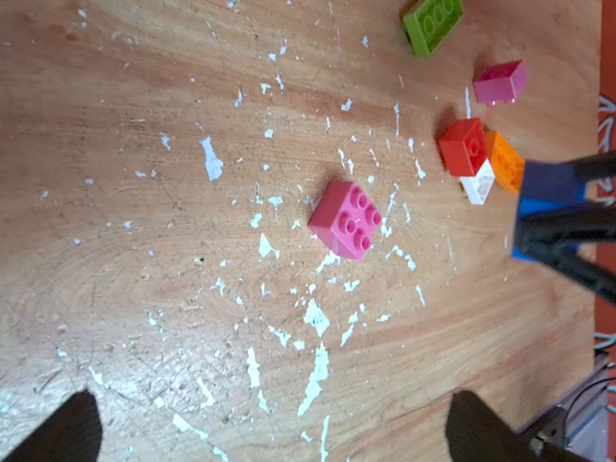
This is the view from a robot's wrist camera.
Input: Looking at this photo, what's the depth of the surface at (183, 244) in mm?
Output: In this image, the depth of the surface at (183, 244) is roughly 186 mm.
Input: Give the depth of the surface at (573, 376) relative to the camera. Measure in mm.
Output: Measured from the camera, the surface at (573, 376) is 582 mm away.
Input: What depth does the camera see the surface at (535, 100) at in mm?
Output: Seen from the camera, the surface at (535, 100) lies at a depth of 453 mm.
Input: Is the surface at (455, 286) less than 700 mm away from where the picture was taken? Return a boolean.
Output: true
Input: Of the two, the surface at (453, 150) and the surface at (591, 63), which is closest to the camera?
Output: Depth-wise, of the surface at (453, 150) and the surface at (591, 63), the nearer is the surface at (453, 150).
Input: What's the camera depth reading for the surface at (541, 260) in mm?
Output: From the viewpoint of this photo, the surface at (541, 260) is 213 mm away.
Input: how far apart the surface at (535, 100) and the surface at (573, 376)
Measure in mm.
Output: The surface at (573, 376) lies at a distance from the surface at (535, 100) of about 342 mm.
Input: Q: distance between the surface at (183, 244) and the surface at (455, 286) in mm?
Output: The distance from the surface at (183, 244) to the surface at (455, 286) is 252 mm.
